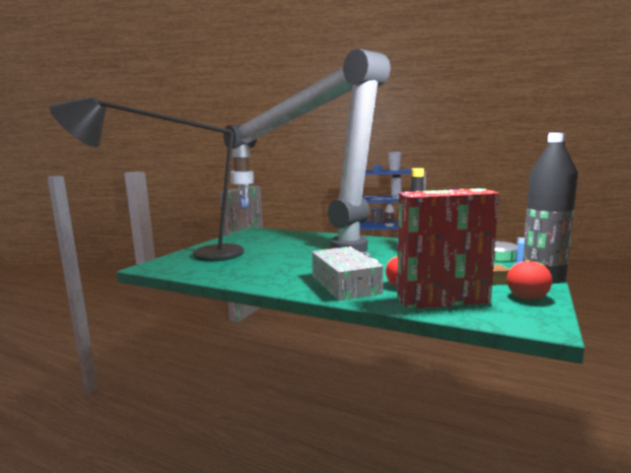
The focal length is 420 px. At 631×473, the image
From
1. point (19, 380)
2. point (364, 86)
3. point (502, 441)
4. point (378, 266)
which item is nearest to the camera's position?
point (378, 266)

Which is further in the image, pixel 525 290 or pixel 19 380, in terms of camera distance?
pixel 19 380

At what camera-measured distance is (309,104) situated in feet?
3.880

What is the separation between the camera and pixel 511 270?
804 millimetres

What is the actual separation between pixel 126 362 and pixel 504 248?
1.909 m

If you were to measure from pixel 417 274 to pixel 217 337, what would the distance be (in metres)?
1.848

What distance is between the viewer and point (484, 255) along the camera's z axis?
30.25 inches

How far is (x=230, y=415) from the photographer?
1.691 m

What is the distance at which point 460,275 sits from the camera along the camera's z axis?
771mm

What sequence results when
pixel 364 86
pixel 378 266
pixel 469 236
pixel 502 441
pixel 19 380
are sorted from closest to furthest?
pixel 469 236
pixel 378 266
pixel 364 86
pixel 502 441
pixel 19 380

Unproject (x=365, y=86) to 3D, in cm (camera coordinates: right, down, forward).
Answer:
(12.4, -37.3, 103.3)

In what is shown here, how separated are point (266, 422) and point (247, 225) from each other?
49.28 inches

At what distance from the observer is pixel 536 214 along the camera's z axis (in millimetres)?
872

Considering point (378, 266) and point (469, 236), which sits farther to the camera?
point (378, 266)

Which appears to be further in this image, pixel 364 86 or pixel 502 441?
pixel 502 441

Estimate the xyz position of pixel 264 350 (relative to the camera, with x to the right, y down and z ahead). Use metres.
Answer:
(-0.270, 0.605, 2.211)

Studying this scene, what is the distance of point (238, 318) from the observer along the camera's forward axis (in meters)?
2.555

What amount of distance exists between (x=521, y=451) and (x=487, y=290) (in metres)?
1.008

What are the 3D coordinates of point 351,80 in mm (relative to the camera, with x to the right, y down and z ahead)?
(89, -388, 1033)

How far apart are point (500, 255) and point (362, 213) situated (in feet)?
1.210

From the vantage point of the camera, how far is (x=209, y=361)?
2.118m

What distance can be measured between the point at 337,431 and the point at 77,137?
1.315 m

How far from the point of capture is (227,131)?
43.76 inches
